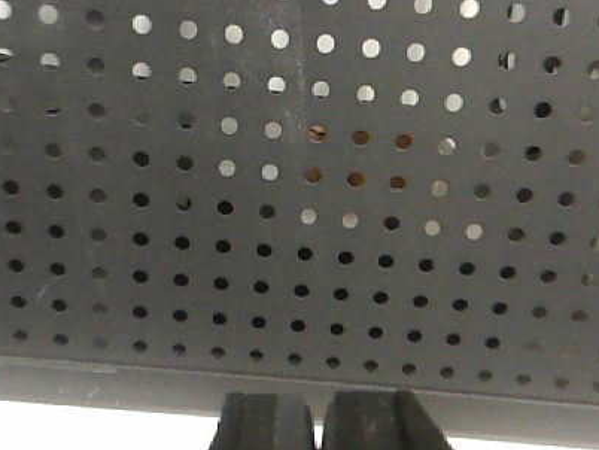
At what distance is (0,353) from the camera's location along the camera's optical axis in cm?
31.0

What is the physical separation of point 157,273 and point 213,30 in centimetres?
9.7

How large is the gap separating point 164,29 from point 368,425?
0.20 metres

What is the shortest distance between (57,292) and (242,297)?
0.07 metres

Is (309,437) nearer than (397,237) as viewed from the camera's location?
Yes

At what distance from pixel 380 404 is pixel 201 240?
186mm

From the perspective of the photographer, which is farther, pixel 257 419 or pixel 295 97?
pixel 295 97

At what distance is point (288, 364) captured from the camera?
0.31m

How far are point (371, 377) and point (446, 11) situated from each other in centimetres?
14.9

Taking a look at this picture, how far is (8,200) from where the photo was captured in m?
0.29

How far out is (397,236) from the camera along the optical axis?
28.6 cm

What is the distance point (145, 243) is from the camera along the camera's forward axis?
0.29 metres

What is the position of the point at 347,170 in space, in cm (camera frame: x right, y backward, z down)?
(1.8, -27.8, -2.0)

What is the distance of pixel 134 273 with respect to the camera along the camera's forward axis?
0.978 feet

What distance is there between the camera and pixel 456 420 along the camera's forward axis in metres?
0.32

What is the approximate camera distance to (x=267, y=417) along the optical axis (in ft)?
0.34

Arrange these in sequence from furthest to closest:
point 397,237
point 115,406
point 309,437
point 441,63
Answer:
point 115,406 > point 397,237 > point 441,63 > point 309,437

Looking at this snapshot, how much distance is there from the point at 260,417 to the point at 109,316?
0.21 m

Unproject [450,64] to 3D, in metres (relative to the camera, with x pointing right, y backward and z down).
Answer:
(0.053, -0.263, -0.057)

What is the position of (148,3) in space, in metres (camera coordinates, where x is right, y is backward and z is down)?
(-0.052, -0.260, -0.076)

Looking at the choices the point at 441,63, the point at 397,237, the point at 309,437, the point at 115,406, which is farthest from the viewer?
the point at 115,406

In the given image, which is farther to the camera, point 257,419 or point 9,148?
point 9,148

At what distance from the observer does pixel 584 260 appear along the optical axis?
0.29 m
